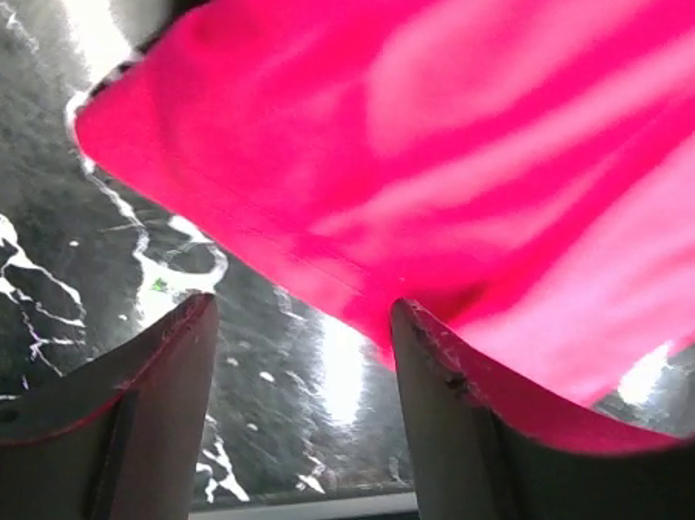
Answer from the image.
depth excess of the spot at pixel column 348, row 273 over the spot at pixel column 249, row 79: 48 millimetres
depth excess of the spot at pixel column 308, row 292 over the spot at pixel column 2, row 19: 64 millimetres
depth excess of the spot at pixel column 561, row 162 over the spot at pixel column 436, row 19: 33 millimetres
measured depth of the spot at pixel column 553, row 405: 85 millimetres
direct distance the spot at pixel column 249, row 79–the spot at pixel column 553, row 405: 103 millimetres
